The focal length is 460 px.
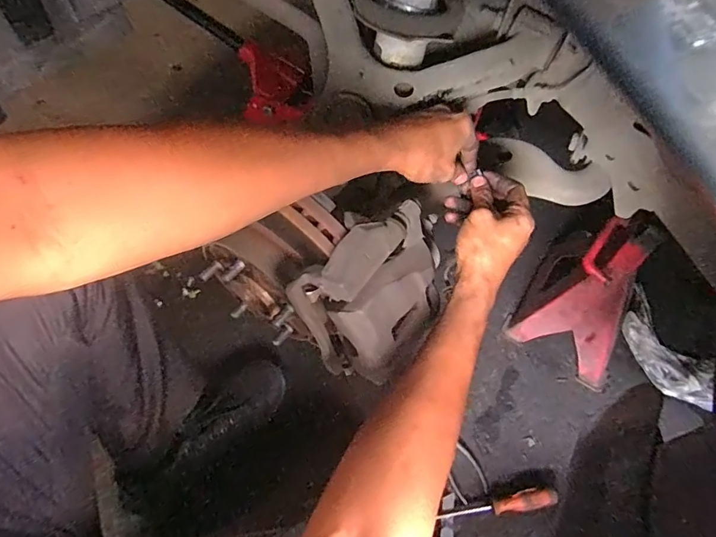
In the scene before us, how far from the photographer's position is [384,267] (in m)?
0.42

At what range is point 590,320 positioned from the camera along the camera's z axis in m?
0.77

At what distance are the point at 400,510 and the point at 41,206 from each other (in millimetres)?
293

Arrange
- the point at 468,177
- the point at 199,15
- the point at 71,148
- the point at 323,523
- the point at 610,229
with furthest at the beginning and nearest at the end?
1. the point at 199,15
2. the point at 610,229
3. the point at 468,177
4. the point at 323,523
5. the point at 71,148

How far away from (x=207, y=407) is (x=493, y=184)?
544 mm

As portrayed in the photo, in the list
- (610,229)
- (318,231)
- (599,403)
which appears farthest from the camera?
(599,403)

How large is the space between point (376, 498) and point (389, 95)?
0.37 meters

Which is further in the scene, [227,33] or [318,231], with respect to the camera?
[227,33]

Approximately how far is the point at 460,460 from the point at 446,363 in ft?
1.58

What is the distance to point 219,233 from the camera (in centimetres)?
32.6

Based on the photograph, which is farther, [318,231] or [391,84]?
[391,84]

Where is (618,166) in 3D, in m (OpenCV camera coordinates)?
(0.330, -0.130, 0.544)

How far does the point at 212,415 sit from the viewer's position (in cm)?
73.6

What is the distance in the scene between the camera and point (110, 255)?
0.28 m

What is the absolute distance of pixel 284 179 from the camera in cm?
33.8

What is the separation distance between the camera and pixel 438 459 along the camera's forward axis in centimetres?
36.2

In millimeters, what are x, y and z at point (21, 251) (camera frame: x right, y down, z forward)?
(-164, -9, 243)

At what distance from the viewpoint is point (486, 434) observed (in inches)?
31.11

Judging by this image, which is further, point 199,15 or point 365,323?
point 199,15

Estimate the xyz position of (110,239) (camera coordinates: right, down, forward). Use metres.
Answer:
(-0.140, -0.018, 0.276)

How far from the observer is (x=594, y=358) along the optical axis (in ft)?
2.61

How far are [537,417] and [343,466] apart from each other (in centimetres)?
55.2

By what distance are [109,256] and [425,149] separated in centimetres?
25.9
